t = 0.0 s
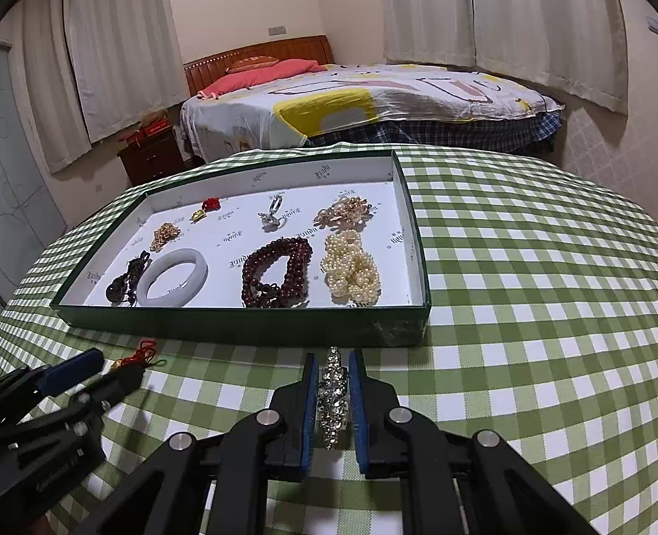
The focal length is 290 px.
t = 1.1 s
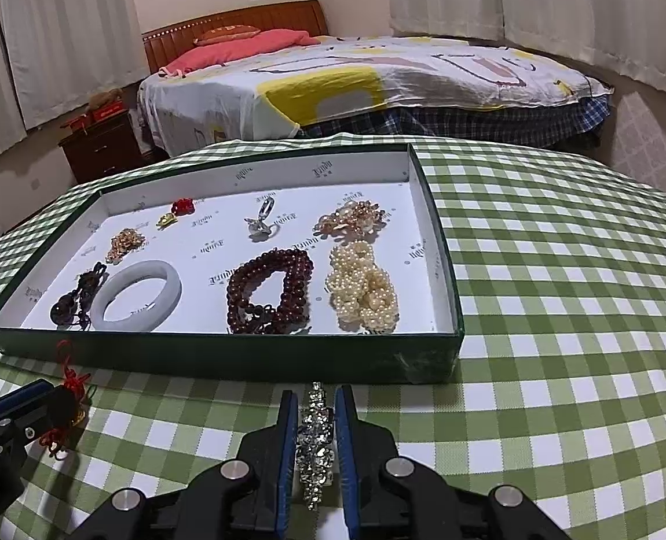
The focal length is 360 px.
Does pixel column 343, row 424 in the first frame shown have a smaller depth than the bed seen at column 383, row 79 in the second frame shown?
Yes.
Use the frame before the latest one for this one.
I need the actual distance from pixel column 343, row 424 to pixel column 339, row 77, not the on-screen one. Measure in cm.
118.8cm.
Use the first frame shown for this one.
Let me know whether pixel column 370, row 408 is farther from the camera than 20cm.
No.
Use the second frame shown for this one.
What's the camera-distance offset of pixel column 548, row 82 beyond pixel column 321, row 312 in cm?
68.6cm.
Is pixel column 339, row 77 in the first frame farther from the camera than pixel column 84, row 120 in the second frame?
No.
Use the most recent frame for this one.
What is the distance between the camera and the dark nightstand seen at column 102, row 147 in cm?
173.4cm.
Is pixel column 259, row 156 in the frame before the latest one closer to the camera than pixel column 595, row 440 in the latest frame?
No.
